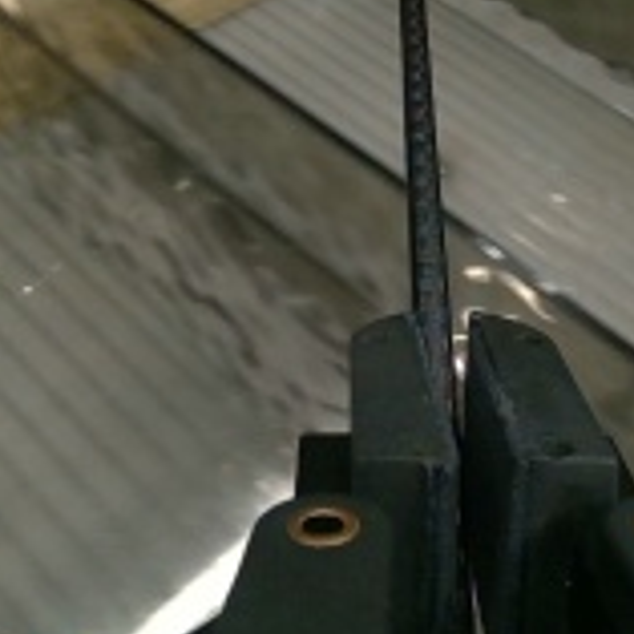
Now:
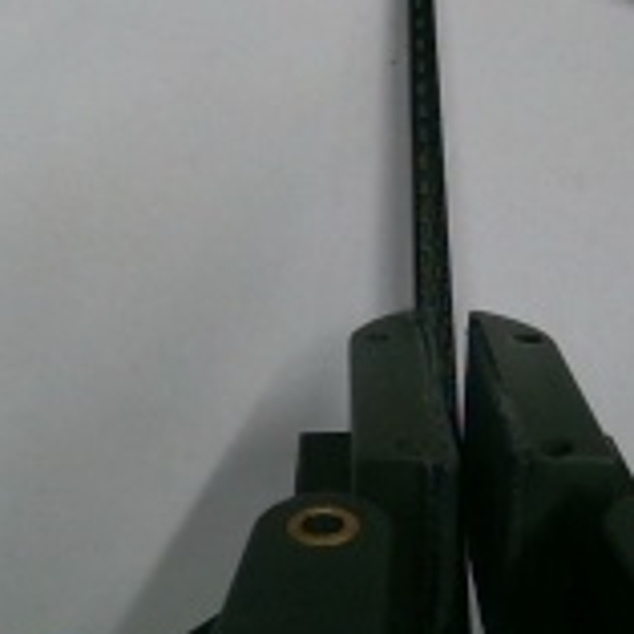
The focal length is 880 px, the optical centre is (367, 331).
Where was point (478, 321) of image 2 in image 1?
on the gripper
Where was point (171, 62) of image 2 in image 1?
out of view
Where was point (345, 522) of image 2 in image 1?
on the gripper
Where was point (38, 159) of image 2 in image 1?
out of view
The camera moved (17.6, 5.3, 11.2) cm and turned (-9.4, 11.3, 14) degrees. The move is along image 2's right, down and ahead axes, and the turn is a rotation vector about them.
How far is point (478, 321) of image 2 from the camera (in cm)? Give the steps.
Same point in image 1: it moves with the camera, so can't triangulate
Depth by eye ≈ 9.8 cm
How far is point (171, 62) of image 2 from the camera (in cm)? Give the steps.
Same point in image 1: out of view, so can't triangulate
Depth by eye ≈ 14.5 cm
